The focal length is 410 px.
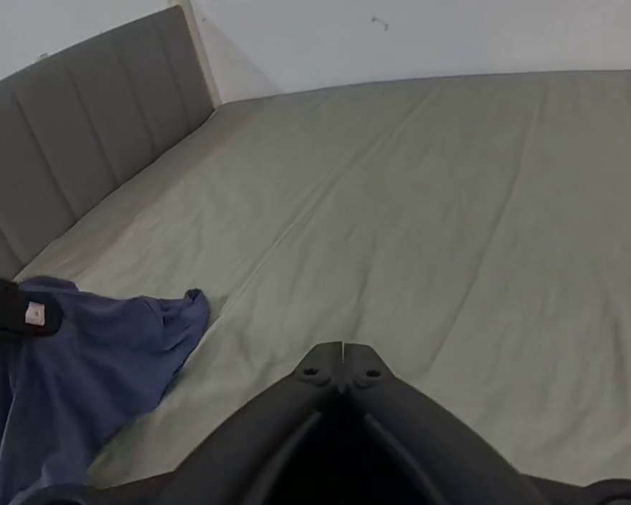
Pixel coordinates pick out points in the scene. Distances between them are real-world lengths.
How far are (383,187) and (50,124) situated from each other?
28.11 inches

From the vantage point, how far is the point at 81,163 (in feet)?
2.700

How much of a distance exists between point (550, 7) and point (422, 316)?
0.870 meters

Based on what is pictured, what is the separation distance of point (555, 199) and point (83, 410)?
609mm

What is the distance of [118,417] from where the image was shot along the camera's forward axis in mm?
370

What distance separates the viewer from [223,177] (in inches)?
31.41

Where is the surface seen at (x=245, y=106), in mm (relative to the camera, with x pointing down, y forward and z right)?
(-429, 1149, -213)

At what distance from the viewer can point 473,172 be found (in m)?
0.587

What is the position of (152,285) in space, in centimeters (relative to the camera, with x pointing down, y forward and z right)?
(5.3, 57.1, -23.9)

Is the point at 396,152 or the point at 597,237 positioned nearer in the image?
the point at 597,237

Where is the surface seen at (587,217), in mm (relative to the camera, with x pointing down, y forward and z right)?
(-32, 446, 347)

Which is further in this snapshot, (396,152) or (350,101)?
(350,101)

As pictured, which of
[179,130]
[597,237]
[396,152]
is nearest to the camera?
[597,237]

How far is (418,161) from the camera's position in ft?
2.151

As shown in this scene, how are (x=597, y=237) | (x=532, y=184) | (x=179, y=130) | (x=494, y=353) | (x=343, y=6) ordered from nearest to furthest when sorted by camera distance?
(x=494, y=353) → (x=597, y=237) → (x=532, y=184) → (x=343, y=6) → (x=179, y=130)

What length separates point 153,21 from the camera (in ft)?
3.101

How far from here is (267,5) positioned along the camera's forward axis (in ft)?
3.302

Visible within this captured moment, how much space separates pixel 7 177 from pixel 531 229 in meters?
0.921

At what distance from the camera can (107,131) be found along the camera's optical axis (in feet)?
2.875

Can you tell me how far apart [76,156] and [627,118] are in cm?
116.0

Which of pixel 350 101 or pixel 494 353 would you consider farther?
pixel 350 101

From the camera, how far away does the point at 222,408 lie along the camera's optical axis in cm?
38.9

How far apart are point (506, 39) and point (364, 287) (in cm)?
81.0
